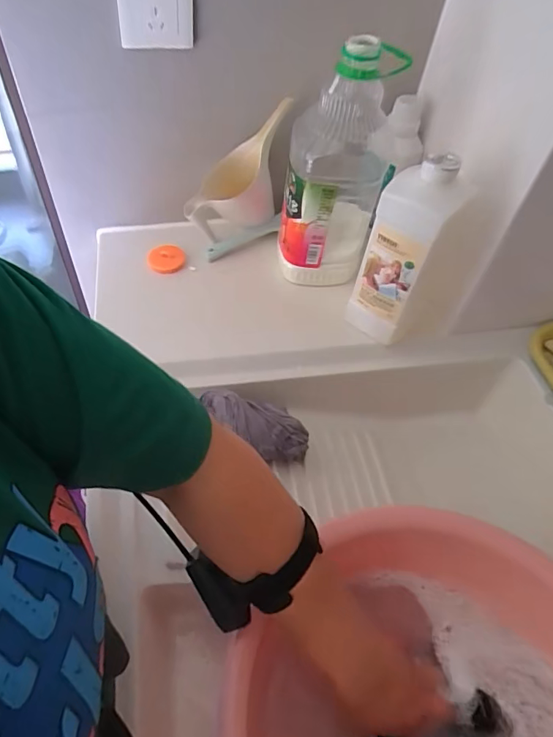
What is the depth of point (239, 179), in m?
0.647
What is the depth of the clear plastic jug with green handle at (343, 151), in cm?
62.5
